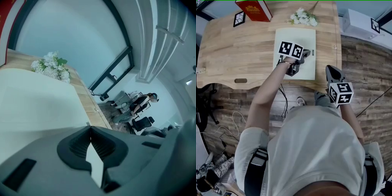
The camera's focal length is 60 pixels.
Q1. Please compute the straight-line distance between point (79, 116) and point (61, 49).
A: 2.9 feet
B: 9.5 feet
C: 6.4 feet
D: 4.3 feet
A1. A

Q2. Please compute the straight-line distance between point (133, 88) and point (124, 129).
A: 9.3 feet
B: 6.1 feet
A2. B

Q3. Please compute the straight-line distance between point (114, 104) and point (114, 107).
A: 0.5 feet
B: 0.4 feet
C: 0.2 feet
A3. A

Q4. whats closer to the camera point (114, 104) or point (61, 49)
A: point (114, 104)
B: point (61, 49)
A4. B

